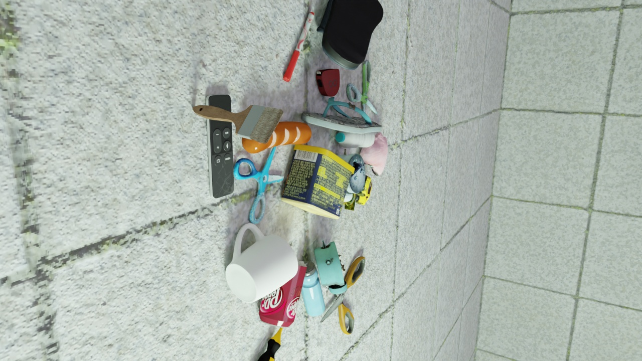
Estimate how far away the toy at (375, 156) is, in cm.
108.3
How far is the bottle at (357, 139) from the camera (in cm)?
98.3
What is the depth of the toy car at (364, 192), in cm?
105.3
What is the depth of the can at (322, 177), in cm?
84.9
